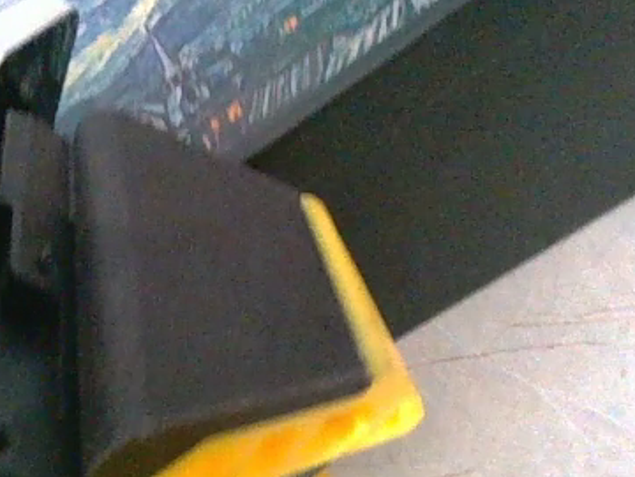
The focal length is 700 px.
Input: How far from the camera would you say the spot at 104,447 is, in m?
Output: 0.062 m, roughly.
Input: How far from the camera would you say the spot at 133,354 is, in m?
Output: 0.067 m, roughly.
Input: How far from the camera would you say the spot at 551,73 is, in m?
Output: 0.146 m, roughly.
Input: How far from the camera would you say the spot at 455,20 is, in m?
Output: 0.128 m, roughly.
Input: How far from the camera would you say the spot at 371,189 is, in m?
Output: 0.148 m, roughly.
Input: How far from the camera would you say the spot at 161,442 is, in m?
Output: 0.064 m, roughly.
